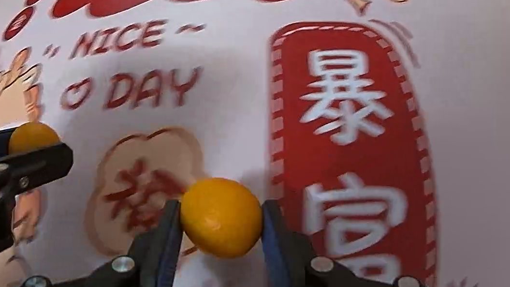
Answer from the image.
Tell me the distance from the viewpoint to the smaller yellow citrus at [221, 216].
The depth of the smaller yellow citrus at [221, 216] is 105 mm.

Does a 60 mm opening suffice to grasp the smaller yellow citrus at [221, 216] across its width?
Yep.

